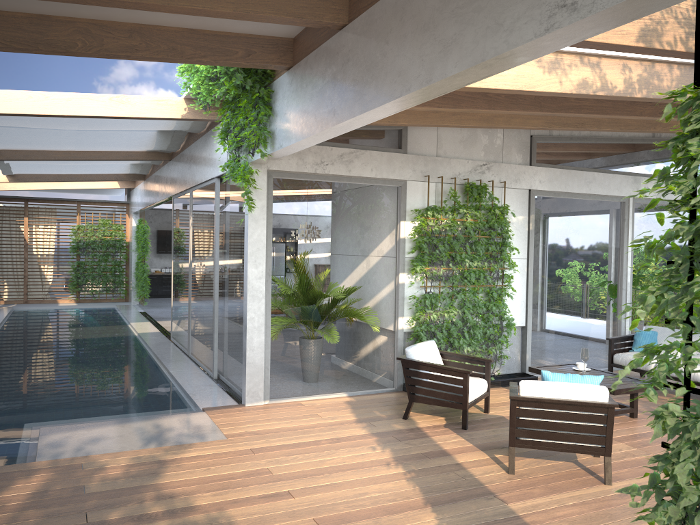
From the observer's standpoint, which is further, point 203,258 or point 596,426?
point 203,258

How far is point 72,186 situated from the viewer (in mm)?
16958

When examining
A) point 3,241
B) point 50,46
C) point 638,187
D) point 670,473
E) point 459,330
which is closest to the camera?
point 670,473

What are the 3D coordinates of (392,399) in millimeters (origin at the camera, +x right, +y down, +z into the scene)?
(499, 1627, 7196)

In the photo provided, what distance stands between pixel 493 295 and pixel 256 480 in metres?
4.38

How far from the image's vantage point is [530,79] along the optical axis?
551cm

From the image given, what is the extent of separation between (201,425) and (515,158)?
5352 mm

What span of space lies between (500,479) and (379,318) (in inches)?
120

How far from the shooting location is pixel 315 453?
207 inches

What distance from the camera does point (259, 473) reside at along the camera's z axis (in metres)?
4.78

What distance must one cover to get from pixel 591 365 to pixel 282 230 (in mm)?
5244

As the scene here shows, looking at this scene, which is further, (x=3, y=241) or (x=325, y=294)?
(x=3, y=241)

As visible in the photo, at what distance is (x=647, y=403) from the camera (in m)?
7.23

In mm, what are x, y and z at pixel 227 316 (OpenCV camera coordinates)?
(-1591, 709, 7904)

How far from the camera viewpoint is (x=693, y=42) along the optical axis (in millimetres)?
4472

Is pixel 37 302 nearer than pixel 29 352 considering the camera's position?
No

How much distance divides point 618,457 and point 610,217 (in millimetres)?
4814

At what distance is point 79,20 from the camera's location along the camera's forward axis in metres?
4.73

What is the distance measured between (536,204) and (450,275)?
1841 millimetres

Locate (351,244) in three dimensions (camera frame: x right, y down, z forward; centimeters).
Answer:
(2, -22, 733)

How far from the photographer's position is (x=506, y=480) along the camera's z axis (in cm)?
472

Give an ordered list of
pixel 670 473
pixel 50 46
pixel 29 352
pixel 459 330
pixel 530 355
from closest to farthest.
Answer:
pixel 670 473 → pixel 50 46 → pixel 459 330 → pixel 530 355 → pixel 29 352

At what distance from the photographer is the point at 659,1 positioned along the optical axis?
221 cm
